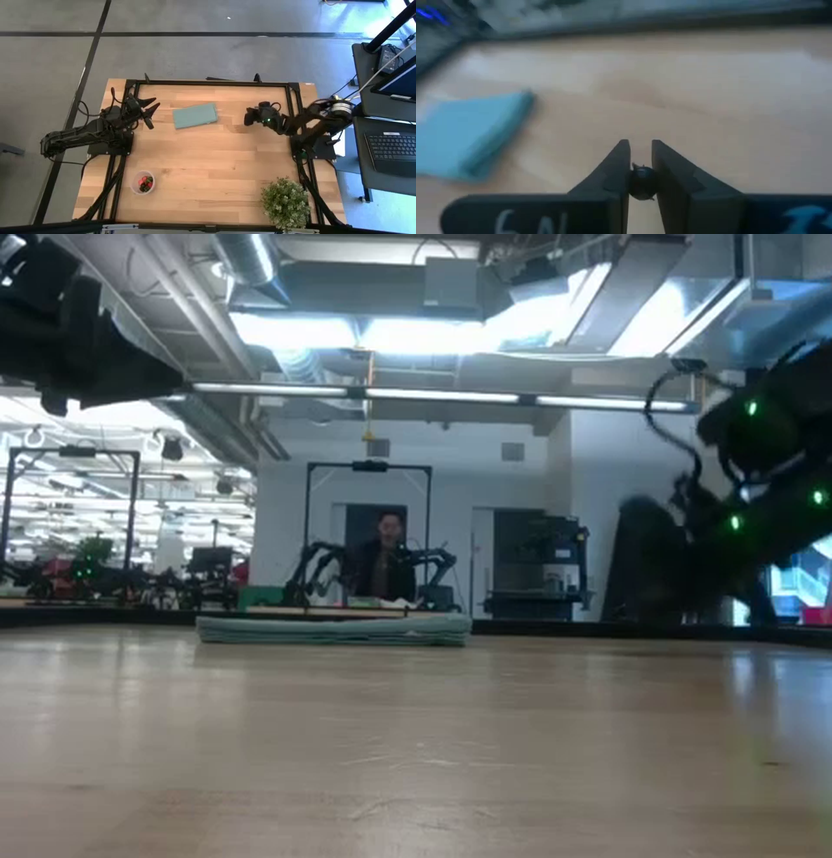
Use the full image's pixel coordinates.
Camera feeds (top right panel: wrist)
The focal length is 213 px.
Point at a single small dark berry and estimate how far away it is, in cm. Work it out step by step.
Pixel: (642, 183)
Edge pixels: (641, 200), (647, 167)
Size in the image = √((647 - 641)² + (200 - 167)²) = 34 px
Actual size ≈ 1.4 cm
Depth = focal length × actual size / size in the image = 213 × 1.4 / 34 = 8.8 cm
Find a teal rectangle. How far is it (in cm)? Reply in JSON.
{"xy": [469, 133], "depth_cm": 23.8}
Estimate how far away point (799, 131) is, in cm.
12.3
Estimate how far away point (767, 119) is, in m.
0.13
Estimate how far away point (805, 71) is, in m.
0.15
